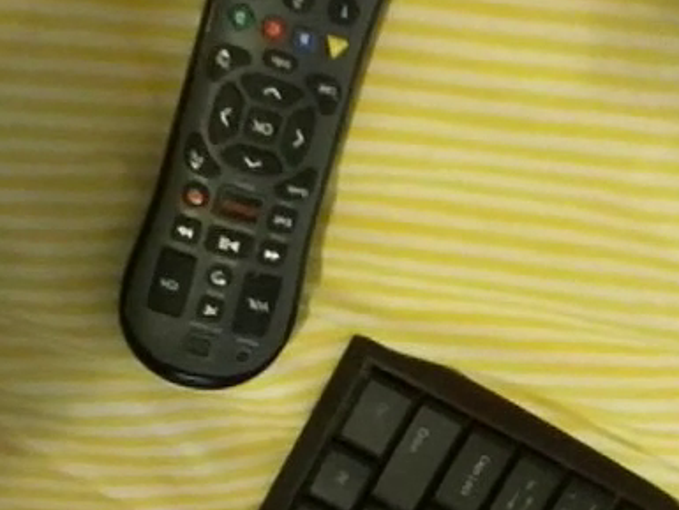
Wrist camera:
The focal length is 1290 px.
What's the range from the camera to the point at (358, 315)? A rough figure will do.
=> approx. 42 cm
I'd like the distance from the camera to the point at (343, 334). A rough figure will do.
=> approx. 43 cm
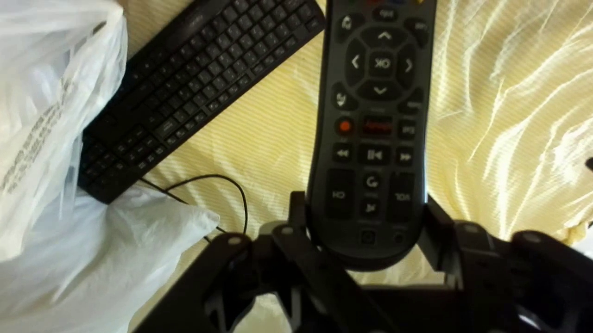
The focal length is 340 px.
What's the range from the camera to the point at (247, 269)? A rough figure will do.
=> approx. 11 cm
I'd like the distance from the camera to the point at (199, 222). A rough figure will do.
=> approx. 56 cm
